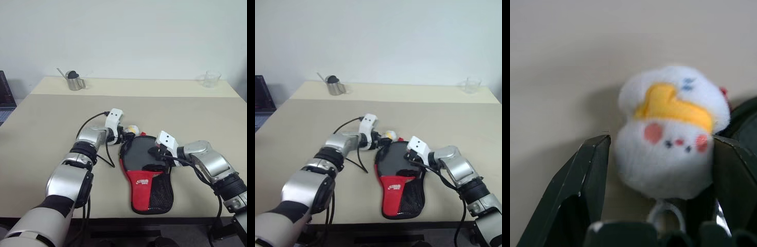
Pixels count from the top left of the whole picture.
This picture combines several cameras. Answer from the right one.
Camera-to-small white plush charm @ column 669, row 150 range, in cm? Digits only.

8.4

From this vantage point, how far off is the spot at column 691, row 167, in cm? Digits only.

8.6

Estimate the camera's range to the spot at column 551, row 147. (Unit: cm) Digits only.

10.8

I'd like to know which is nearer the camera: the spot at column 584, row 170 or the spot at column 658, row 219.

spot at column 584, row 170

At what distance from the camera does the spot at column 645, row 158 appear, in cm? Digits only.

8.6

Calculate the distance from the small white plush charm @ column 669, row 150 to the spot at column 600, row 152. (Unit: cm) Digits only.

3.0

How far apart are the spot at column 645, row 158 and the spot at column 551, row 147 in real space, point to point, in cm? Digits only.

5.3

